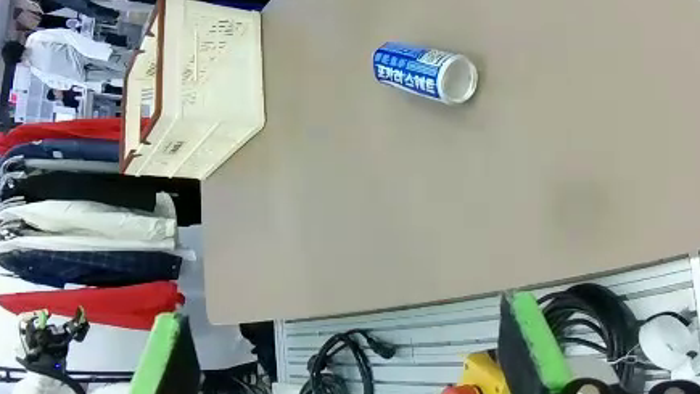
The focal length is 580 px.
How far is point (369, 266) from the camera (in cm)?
73.1
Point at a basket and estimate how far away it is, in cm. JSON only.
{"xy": [193, 81], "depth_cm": 100.5}
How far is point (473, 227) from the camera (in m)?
0.575
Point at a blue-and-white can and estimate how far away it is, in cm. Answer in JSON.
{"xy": [441, 76], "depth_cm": 56.5}
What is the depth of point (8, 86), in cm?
790.0
